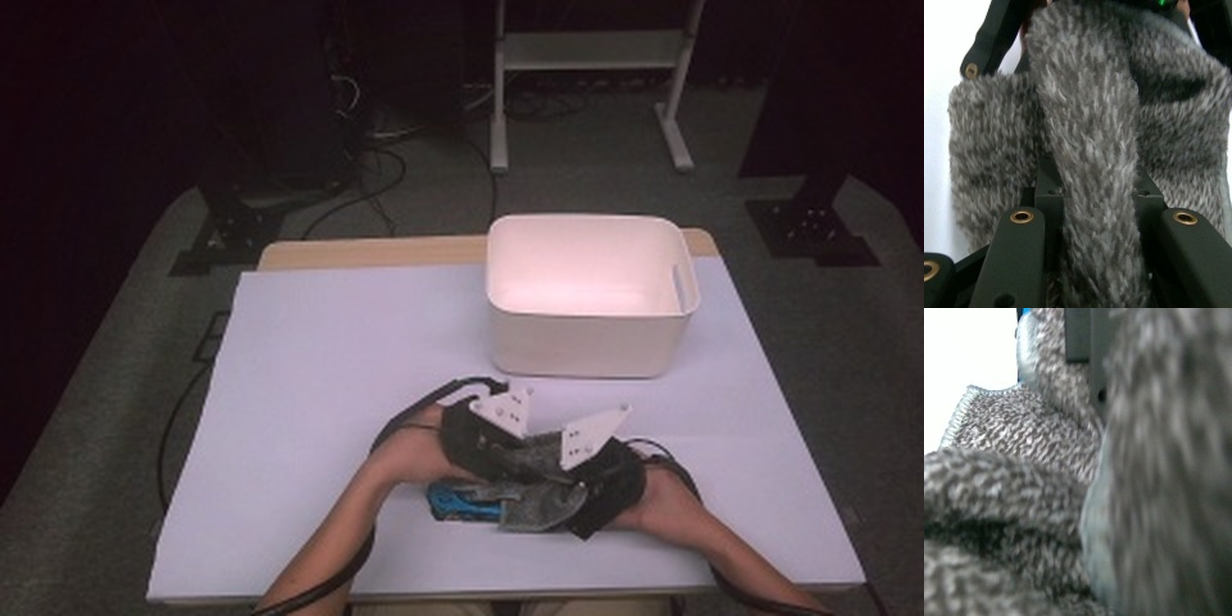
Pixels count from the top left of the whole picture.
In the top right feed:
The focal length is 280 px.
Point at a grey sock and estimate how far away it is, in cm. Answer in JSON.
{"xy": [1097, 167], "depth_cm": 7.4}
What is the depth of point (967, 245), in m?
0.140
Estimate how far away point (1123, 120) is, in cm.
7.7
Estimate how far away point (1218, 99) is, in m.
0.095
